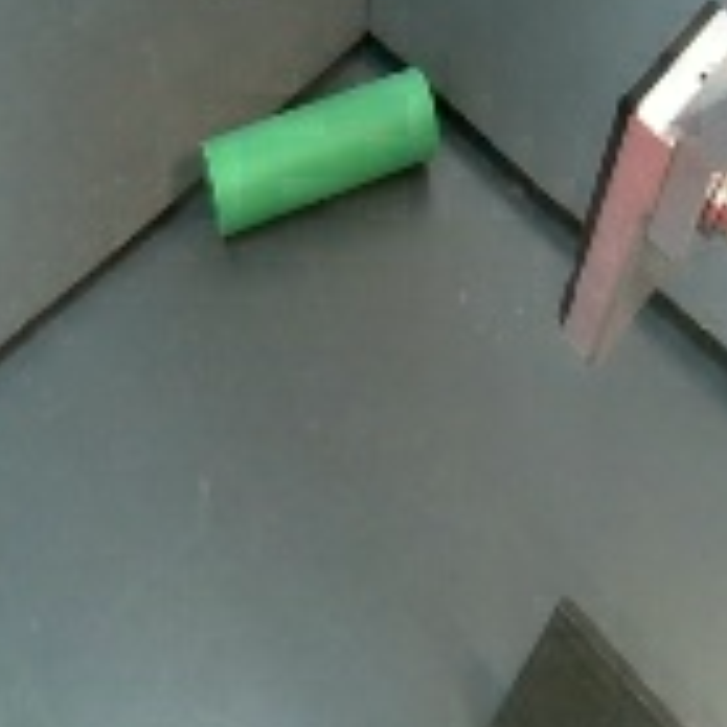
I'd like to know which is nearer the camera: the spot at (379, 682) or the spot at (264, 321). The spot at (379, 682).
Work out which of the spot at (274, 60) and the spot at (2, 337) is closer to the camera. The spot at (2, 337).
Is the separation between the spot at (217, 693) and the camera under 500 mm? Yes.
